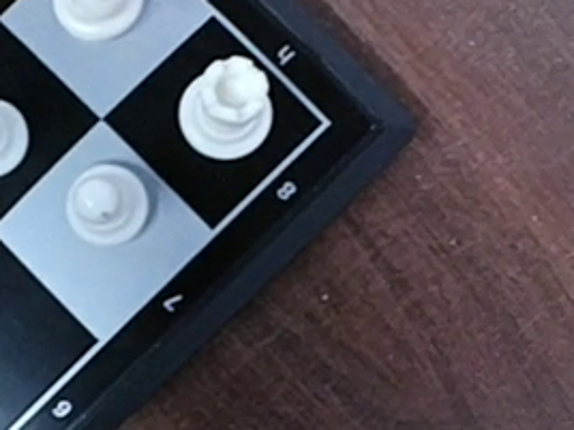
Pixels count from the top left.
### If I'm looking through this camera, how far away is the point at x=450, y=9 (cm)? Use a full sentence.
From the lens, the point at x=450, y=9 is about 17.1 cm away.

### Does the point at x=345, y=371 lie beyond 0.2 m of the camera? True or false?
False.

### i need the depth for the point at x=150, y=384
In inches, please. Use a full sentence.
The camera is separated from the point at x=150, y=384 by 5.6 in.

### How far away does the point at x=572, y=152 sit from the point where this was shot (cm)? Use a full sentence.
The estimated depth of the point at x=572, y=152 from the camera is 17.4 cm.

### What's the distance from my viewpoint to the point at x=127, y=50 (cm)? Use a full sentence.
Relative to the camera, the point at x=127, y=50 sits at a depth of 14.3 cm.

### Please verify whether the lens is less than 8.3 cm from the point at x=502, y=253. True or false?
False.

